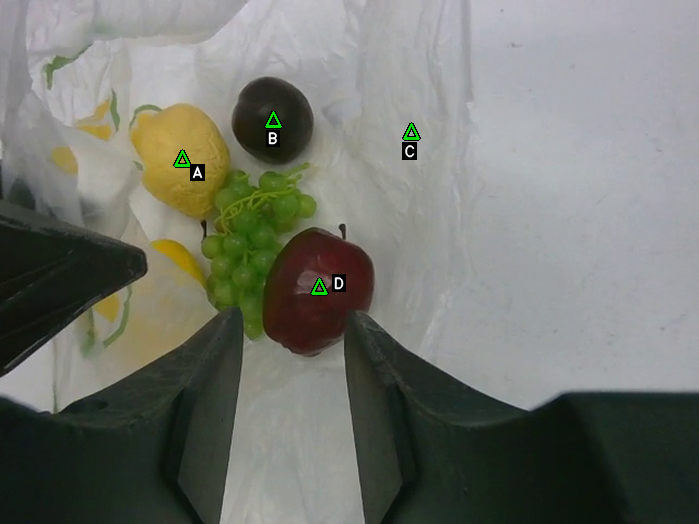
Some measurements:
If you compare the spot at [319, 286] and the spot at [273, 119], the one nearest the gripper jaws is the spot at [319, 286].
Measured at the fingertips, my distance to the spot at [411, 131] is 285 millimeters.
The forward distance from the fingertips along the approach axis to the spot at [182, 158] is 192 millimeters.
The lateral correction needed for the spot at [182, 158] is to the left.
